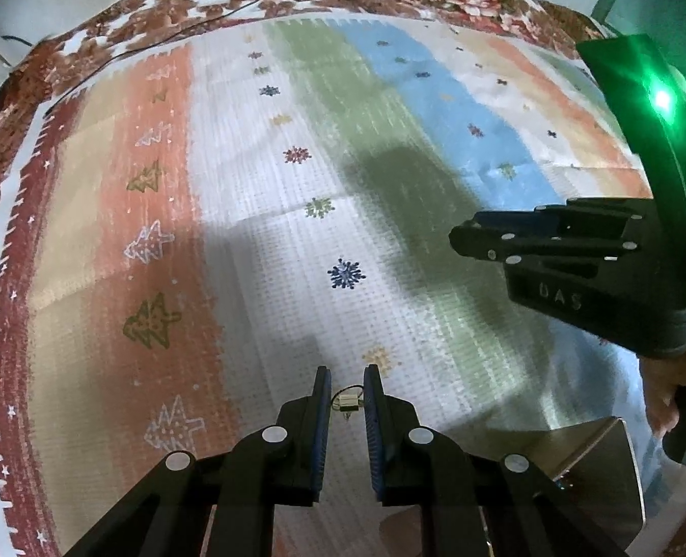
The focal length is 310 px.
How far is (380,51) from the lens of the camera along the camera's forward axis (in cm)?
35.7

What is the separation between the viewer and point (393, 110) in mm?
289

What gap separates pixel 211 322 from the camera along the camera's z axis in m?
0.180

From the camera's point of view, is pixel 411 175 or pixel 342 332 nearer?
pixel 342 332

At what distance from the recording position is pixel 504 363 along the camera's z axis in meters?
0.187

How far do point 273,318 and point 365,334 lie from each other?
5.7cm

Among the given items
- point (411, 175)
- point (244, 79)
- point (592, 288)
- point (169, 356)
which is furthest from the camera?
point (244, 79)

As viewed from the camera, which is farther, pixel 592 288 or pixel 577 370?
pixel 577 370

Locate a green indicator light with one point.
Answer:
(662, 100)

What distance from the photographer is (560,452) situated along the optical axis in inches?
4.62

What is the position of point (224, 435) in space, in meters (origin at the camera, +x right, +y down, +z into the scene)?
(-0.067, 0.086, 0.150)

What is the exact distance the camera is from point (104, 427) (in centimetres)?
14.0

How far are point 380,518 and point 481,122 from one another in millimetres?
378

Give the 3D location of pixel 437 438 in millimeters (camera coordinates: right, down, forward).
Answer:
(25, 41, 71)

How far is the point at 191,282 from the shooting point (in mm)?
190

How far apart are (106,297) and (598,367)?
1.267 ft

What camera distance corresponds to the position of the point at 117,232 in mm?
202

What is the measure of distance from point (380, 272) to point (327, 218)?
0.055 meters
